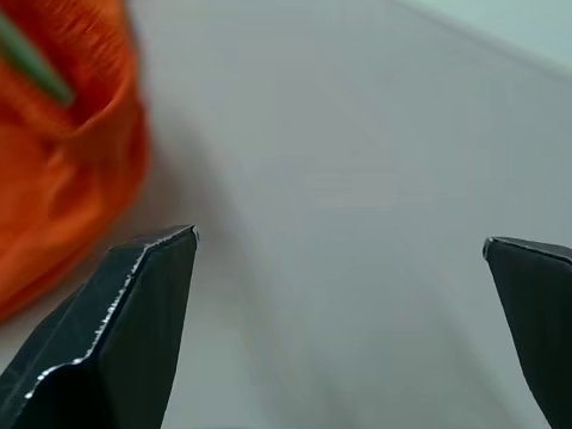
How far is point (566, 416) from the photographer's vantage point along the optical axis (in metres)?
0.071

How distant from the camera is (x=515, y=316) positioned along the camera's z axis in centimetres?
8.8

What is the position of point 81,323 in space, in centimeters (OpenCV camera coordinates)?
(-2.6, 1.4, 6.1)

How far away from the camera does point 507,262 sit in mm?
92

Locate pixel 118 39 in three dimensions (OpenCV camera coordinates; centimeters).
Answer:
(-6.6, -6.9, 18.7)

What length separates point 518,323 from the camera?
0.285 ft

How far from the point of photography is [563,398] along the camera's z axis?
0.235ft

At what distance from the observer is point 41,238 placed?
0.611 feet

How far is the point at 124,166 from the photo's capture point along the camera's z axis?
0.609 feet

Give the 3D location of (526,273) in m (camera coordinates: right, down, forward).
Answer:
(0.045, 0.011, 0.085)

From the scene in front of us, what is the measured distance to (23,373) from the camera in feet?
0.187

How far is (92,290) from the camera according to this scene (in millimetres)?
67
